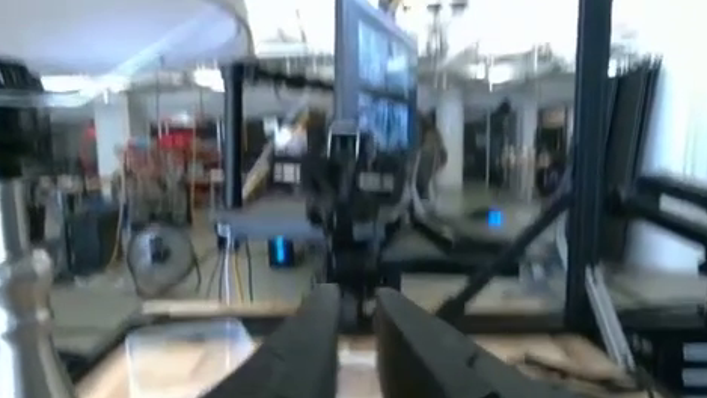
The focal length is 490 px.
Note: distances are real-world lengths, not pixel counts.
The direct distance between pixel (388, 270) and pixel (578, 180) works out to 32 centimeters.
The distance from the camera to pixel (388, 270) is 81 centimeters.
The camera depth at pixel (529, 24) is 410 centimeters.
